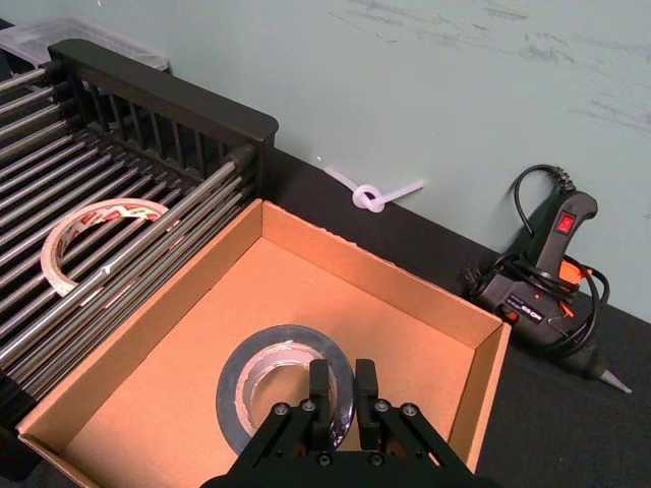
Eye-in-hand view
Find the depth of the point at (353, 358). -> ~272 millimeters
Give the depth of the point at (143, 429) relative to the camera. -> ~227 millimeters
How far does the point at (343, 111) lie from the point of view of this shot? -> ~349 millimeters
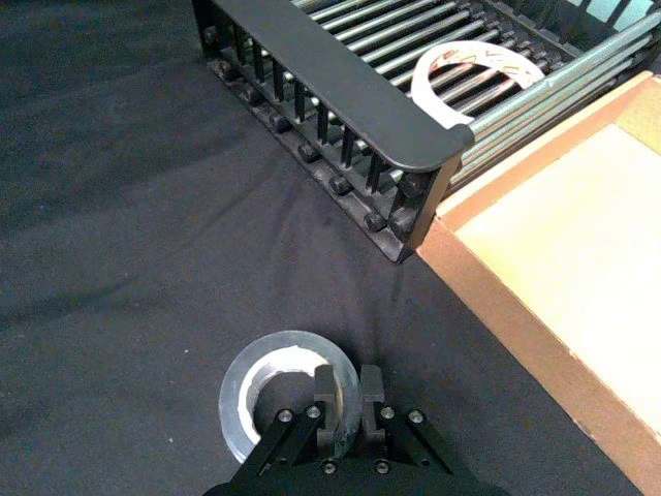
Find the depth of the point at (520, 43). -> ~323 millimeters
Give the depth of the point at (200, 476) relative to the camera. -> ~171 millimeters
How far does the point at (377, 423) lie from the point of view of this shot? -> ~153 millimeters
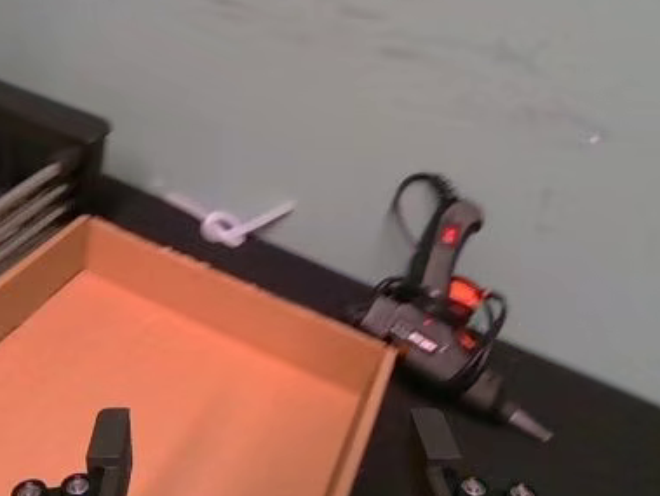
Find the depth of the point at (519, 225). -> ~435 millimeters
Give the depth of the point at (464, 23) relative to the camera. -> ~388 millimeters
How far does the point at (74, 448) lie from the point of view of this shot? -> ~316 millimeters
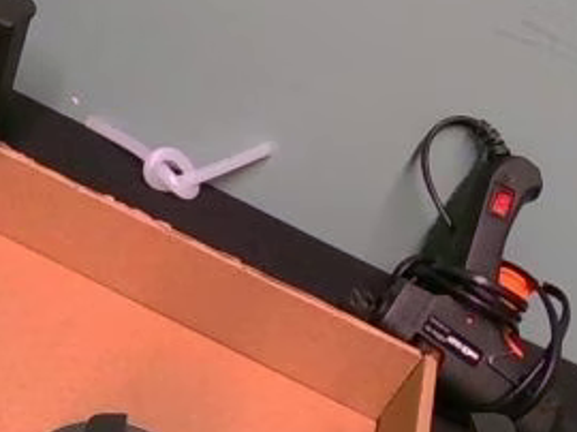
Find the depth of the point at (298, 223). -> ~439 millimeters
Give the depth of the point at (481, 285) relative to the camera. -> ~350 millimeters
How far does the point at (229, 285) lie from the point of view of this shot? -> ~334 millimeters
